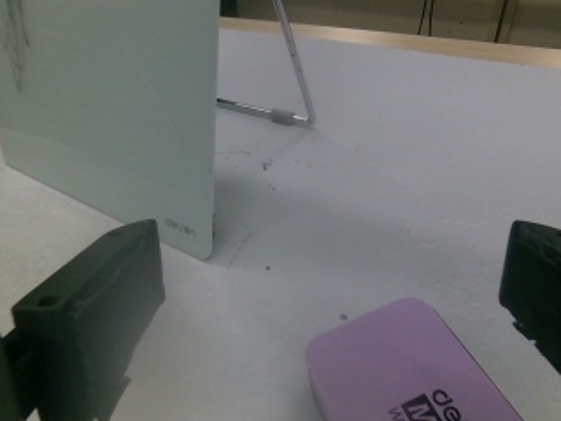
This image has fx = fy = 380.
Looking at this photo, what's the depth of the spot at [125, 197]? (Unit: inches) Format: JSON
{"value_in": 8.8}
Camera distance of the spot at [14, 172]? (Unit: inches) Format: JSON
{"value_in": 11.5}
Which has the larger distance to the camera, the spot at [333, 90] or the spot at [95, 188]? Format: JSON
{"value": "spot at [333, 90]"}
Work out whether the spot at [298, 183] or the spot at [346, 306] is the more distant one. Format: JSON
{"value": "spot at [298, 183]"}
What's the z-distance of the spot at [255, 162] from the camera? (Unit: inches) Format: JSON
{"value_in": 10.4}
